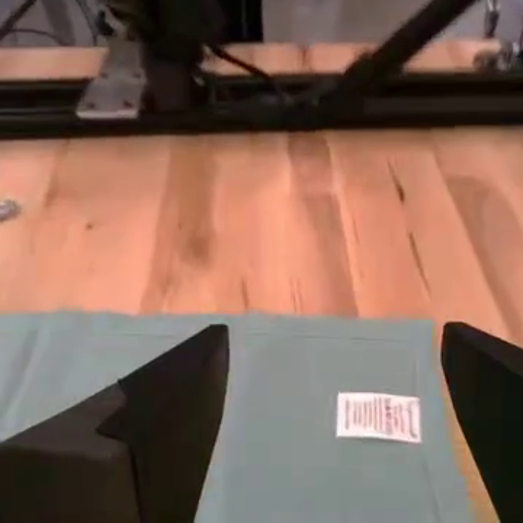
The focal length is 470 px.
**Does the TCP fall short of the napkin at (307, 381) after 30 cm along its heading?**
No

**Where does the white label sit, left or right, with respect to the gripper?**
right

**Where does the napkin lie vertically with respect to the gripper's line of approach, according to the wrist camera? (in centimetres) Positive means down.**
9.1

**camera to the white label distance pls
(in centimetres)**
24.3

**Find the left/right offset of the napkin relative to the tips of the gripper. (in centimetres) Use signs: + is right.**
-0.5

